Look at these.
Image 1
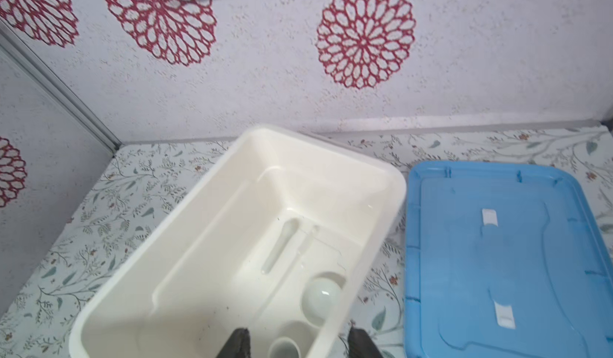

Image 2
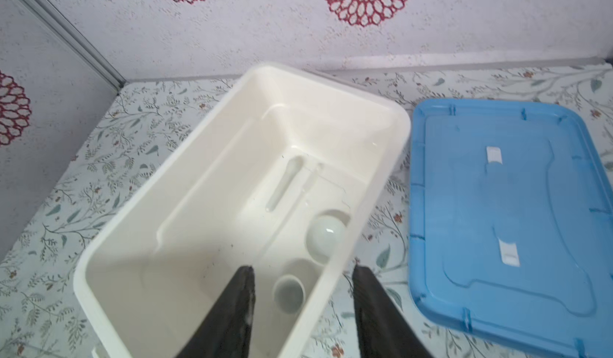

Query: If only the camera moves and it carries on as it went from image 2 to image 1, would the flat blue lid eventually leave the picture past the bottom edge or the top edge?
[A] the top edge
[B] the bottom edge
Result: B
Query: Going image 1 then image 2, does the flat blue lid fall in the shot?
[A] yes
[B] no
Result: B
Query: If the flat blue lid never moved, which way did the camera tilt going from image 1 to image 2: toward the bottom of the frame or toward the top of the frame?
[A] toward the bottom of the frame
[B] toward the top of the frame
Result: A
